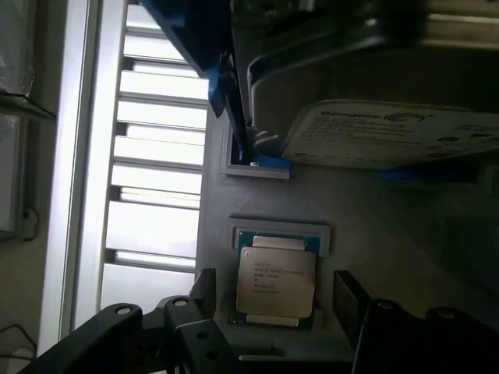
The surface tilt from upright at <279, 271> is 87 deg.
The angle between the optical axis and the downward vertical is 4 deg.
